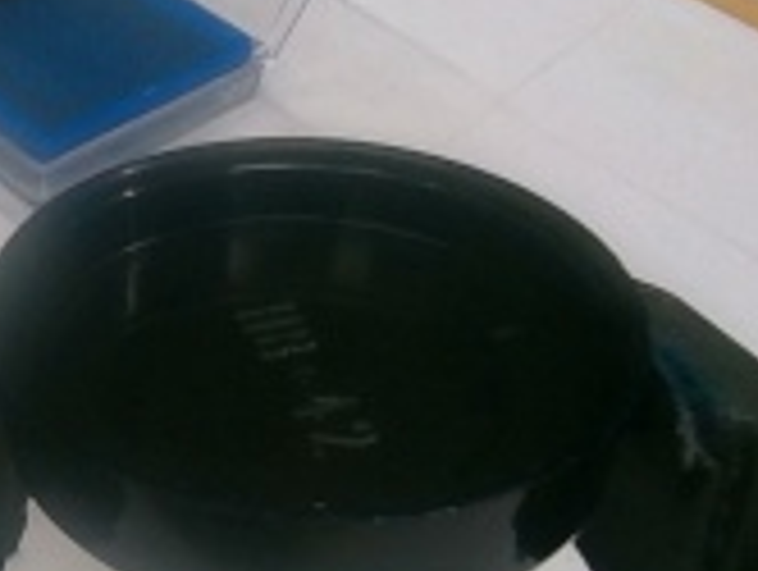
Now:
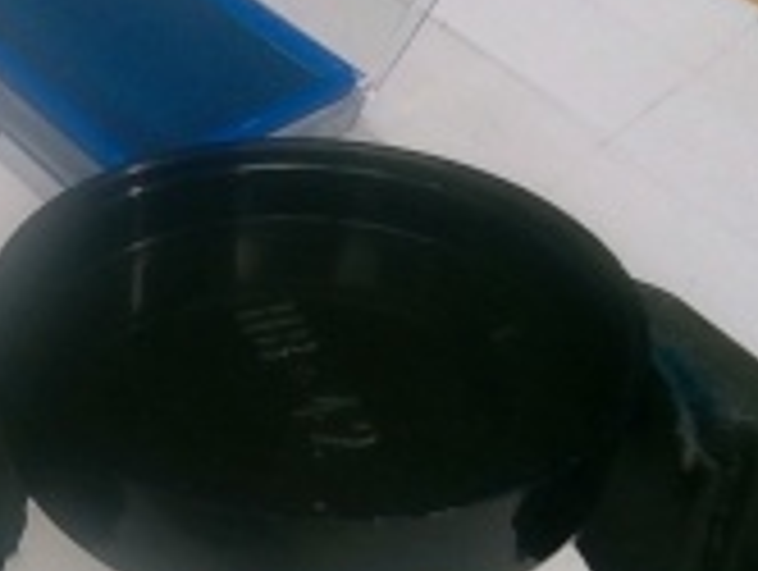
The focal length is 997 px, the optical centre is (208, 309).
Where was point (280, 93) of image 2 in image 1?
[180, 63]
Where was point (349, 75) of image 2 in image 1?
[246, 44]
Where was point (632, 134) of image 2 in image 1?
[524, 93]
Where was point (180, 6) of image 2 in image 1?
out of view
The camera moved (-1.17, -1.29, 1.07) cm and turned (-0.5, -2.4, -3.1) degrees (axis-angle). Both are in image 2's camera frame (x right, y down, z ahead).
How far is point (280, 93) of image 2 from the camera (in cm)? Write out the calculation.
Match in image 1: (180, 63)
Lens distortion: small
Without the rotation = (180, 63) rotated by (0.5, 2.4, 3.1) degrees = (235, 54)
Disparity in x = 235 − 280 = -45 px
Pixels from centre = 235 − 208 = 27 px
Depth = (focal length × move right − pixels from centre × move ahead) ÷ disparity = (997 × (-1.17) − 27 × 1.07) ÷ (-45) = (-1166.49 − 28.89) ÷ (-45) = -1195.38 ÷ (-45) = 26.6 cm
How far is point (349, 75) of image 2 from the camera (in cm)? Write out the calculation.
Match in image 1: (246, 44)
Lens distortion: small
Without the rotation = (246, 44) rotated by (0.5, 2.4, 3.1) degrees = (303, 38)
Disparity in x = 303 − 349 = -46 px
Pixels from centre = 303 − 208 = 95 px
Depth = (focal length × move right − pixels from centre × move ahead) ÷ disparity = (997 × (-1.17) − 95 × 1.07) ÷ (-46) = (-1166.49 − 101.65) ÷ (-46) = -1268.14 ÷ (-46) = 27.6 cm
